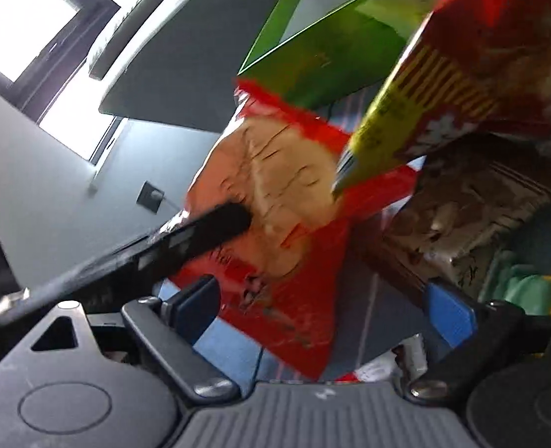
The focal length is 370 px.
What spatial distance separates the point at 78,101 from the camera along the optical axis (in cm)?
116.8

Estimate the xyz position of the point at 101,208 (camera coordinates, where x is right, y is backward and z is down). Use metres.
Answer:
(-0.552, -1.074, -0.038)

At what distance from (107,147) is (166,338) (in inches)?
48.55

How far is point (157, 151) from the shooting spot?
126.4cm

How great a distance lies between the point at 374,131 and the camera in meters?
0.117

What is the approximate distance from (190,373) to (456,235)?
0.114m

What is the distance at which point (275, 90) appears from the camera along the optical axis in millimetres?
298

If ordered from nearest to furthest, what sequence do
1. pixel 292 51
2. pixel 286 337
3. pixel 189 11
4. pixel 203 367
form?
pixel 203 367
pixel 286 337
pixel 292 51
pixel 189 11

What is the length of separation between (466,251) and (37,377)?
0.465 feet

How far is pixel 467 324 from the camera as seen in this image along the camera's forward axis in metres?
0.089

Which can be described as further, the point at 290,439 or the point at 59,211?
the point at 59,211

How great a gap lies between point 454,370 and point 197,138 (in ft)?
4.734

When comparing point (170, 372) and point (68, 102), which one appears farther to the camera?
point (68, 102)

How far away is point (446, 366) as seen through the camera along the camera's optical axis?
64mm

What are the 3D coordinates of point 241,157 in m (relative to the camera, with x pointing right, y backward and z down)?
(-0.017, -0.183, -0.033)

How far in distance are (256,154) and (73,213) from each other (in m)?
1.023

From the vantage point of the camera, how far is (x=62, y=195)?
38.80 inches

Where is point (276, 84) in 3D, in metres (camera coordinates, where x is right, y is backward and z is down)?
(-0.001, -0.291, -0.115)

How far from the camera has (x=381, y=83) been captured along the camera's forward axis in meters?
0.254

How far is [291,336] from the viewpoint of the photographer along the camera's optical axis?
0.568 feet

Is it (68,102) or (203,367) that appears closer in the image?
(203,367)

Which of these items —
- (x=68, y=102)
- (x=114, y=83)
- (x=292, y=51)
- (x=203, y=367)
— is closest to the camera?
(x=203, y=367)
